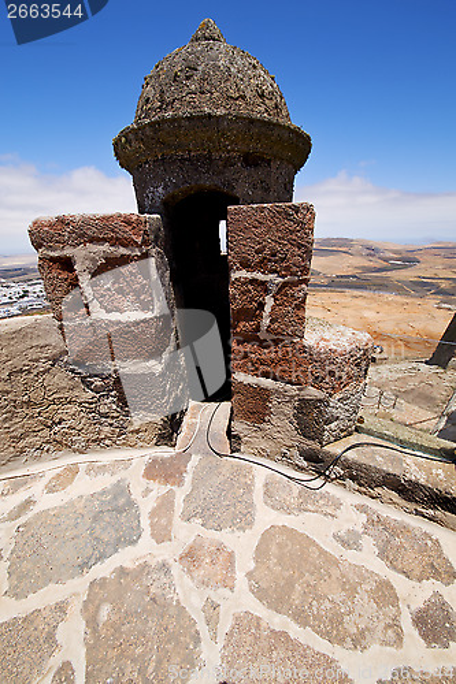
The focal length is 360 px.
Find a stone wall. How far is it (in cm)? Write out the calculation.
Location: (282, 344)
Endpoints: (263, 207), (304, 458)
Size in pixels = √((304 - 263)² + (458 - 207)²) = 254 px
True size ≈ 128.9 cm
Depth = focal length · true size / size in pixels = 360 · 128.9 / 254 = 182.7 cm
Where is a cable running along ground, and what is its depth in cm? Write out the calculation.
Location: (326, 469)
Endpoints: (211, 450), (455, 461)
Size in pixels = √((455 - 211)² + (461 - 450)²) = 244 px
True size ≈ 130.7 cm
Depth = focal length · true size / size in pixels = 360 · 130.7 / 244 = 192.8 cm
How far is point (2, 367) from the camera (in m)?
1.846
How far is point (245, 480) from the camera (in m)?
1.929
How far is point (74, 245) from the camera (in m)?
1.751
